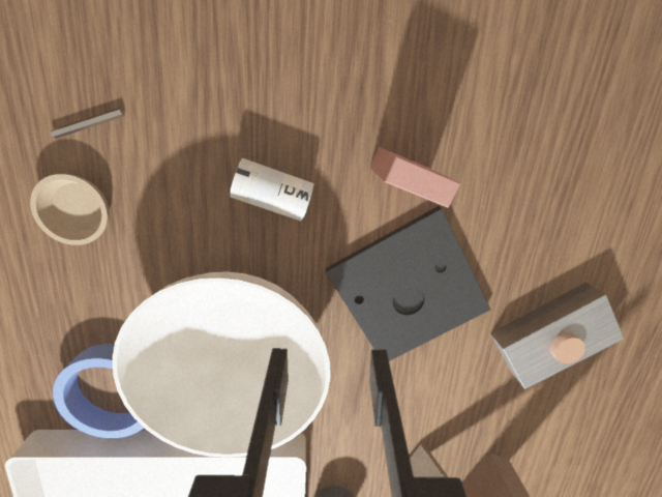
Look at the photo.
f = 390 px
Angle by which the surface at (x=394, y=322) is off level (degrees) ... 0
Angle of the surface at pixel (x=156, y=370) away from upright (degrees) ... 31
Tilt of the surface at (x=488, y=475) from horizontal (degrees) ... 90
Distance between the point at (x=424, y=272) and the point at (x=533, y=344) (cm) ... 13
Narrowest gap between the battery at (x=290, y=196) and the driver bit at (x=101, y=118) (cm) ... 10
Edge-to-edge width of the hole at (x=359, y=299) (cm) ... 1
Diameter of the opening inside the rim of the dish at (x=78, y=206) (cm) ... 5
